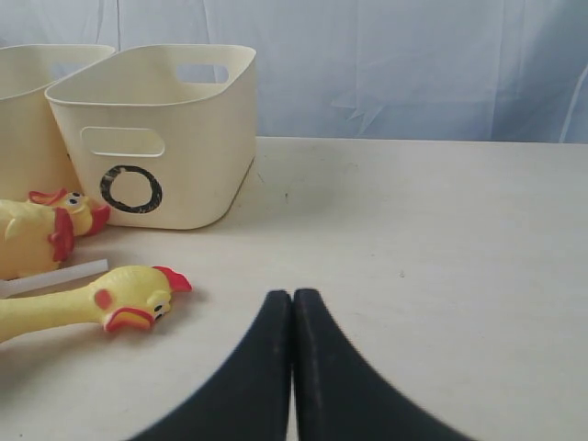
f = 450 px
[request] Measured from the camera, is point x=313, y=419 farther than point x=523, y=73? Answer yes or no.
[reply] No
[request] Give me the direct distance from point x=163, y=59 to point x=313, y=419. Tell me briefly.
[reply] Roughly 24.5 in in a straight line.
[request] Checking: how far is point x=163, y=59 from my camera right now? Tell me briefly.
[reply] Roughly 24.3 in from the viewpoint.
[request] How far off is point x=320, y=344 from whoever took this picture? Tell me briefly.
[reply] It's 3.4 in away.
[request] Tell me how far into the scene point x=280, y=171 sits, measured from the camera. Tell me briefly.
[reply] It's 23.7 in away.
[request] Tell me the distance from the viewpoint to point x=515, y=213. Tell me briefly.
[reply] Estimated at 19.7 in.
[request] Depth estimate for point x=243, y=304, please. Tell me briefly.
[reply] Looks like 15.4 in.
